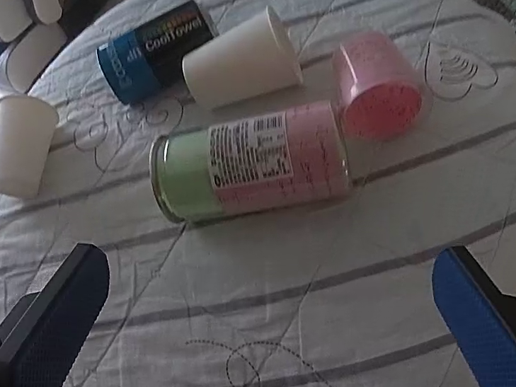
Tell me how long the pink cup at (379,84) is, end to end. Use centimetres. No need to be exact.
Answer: 8 centimetres
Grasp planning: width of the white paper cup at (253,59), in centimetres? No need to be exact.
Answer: 6 centimetres
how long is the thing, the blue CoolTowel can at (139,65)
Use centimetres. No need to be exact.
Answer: 11 centimetres
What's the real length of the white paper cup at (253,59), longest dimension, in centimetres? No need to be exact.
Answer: 9 centimetres
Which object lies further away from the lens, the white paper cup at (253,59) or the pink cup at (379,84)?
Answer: The white paper cup
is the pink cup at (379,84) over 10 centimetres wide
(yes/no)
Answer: No
